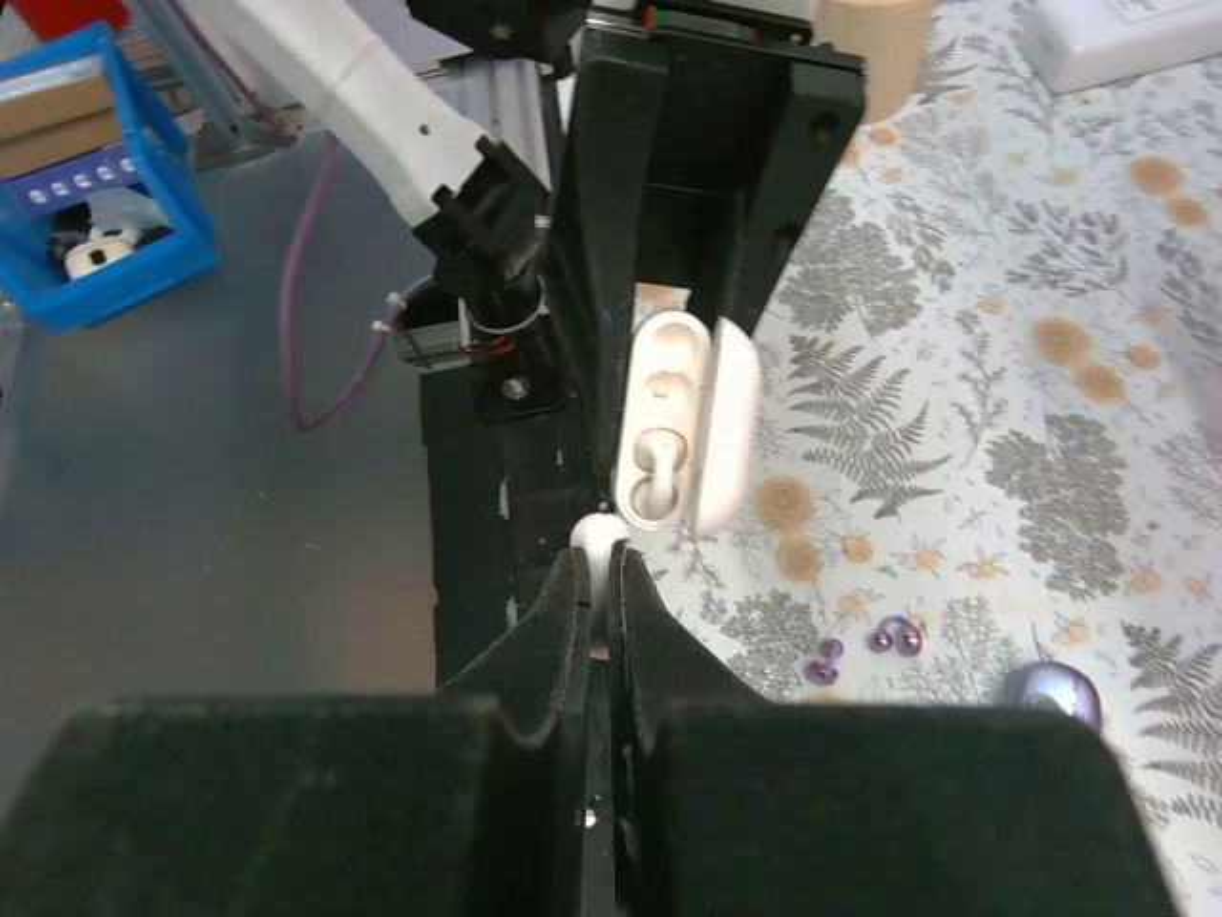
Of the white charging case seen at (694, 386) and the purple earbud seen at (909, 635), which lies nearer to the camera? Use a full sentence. Comparing the white charging case seen at (694, 386) with the purple earbud seen at (909, 635), the nearer to the camera is the white charging case.
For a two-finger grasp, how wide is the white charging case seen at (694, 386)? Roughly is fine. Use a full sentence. The real width of the white charging case seen at (694, 386) is roughly 4 cm.
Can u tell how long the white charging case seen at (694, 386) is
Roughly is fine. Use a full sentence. End to end, the white charging case seen at (694, 386) spans about 6 cm.
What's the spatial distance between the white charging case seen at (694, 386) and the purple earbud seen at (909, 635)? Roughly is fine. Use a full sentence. The white charging case seen at (694, 386) and the purple earbud seen at (909, 635) sit about 30 cm from each other.
